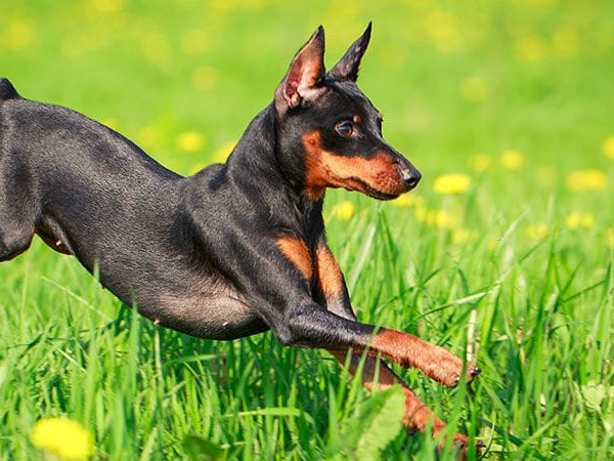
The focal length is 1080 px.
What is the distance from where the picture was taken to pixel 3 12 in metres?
16.3

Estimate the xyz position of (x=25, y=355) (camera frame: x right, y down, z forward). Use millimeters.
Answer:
(-846, 377, 3224)

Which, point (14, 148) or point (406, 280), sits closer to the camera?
point (14, 148)

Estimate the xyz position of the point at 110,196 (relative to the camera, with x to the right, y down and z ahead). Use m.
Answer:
(-0.58, -0.10, 3.20)

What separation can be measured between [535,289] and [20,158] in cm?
200

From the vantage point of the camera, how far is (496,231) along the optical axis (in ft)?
16.6

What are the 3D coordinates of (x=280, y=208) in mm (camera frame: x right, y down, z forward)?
(-72, -61, 3002)

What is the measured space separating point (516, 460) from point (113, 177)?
1.40 m

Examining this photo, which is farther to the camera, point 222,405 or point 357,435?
point 222,405

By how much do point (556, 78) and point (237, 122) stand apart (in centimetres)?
419

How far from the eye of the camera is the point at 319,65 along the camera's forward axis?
3.00 m

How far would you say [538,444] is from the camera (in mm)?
3015

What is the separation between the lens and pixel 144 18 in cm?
1580

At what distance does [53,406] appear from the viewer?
9.95ft

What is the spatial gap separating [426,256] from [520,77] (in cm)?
823

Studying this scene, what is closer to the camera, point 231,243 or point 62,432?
point 62,432

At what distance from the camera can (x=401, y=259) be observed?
4.11 m

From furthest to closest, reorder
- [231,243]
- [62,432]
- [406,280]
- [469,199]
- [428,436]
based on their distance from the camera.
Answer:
[469,199] → [406,280] → [231,243] → [428,436] → [62,432]

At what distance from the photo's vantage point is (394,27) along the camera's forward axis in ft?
50.0

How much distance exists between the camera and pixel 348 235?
14.0 feet

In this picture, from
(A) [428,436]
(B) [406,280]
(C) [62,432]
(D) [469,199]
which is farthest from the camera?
(D) [469,199]

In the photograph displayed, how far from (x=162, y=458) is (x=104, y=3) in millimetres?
14661

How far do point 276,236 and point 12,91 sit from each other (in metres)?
1.15
